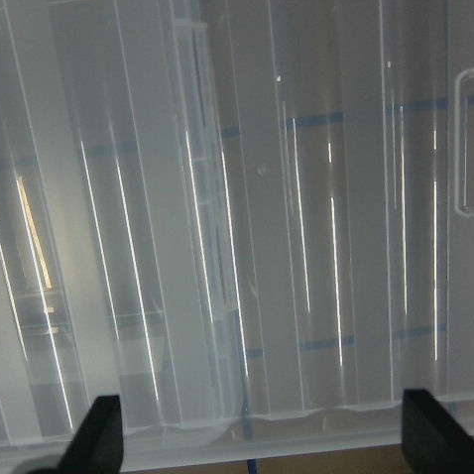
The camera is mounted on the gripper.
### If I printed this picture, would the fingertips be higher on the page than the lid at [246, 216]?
No.

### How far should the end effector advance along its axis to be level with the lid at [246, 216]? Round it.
14 centimetres.

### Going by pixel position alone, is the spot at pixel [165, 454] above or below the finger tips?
Below.

